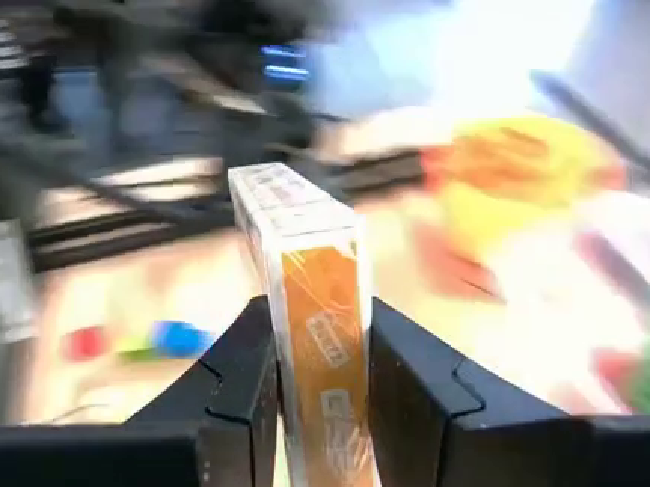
From where this photo was taken, how far away is the spot at pixel (101, 12)? Reply in plain English. -> It's about 0.243m away.
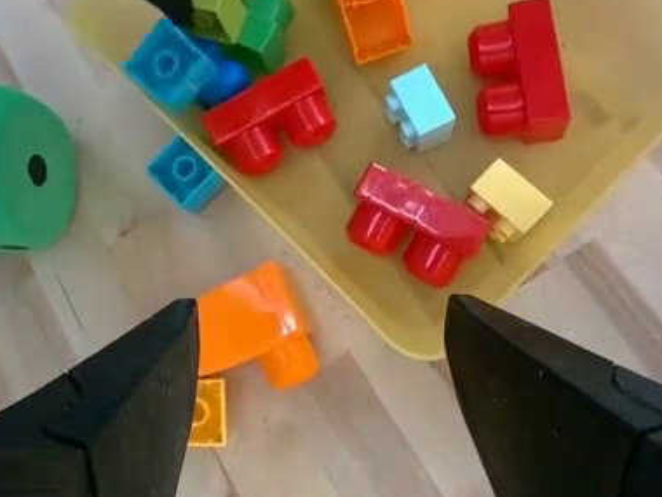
From where this photo was taken, how far away is the spot at pixel (485, 204)? Reply in plain English. -> It's about 0.268m away.
